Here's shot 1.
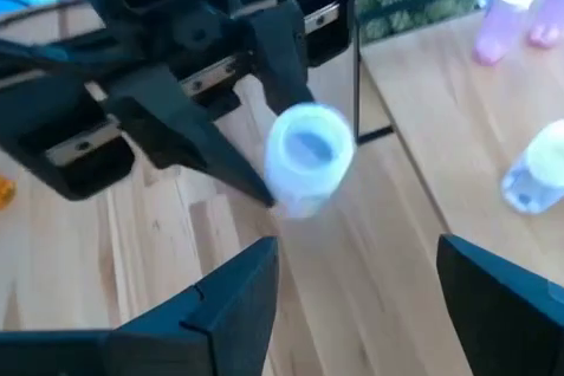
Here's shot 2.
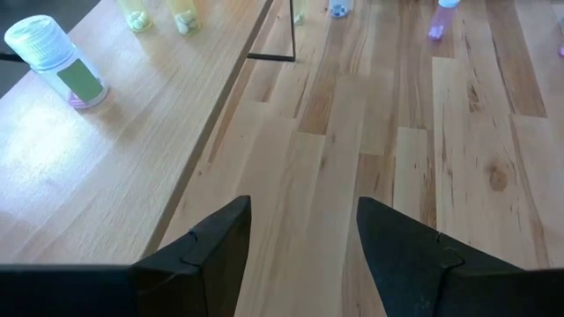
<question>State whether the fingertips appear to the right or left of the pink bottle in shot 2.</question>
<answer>right</answer>
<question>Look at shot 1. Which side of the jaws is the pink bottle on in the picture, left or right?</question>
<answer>right</answer>
